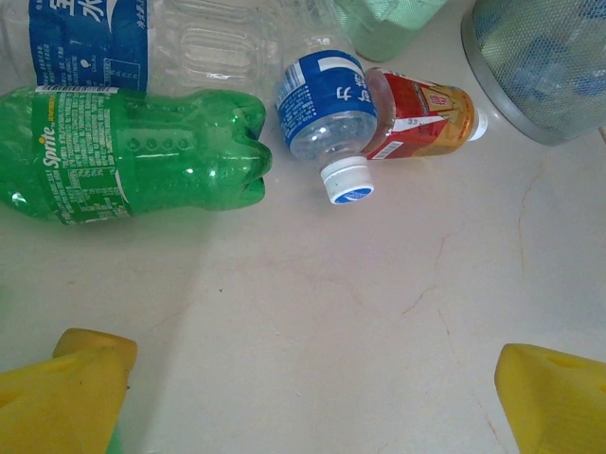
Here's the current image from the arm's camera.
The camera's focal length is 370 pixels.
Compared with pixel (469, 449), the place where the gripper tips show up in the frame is higher.
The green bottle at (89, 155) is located 122 mm from the end effector's fingertips.
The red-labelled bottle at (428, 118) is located 224 mm from the end effector's fingertips.
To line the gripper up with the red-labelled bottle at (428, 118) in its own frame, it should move 86 mm to the right and 26 mm up.
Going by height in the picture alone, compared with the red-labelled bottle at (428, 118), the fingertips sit lower.
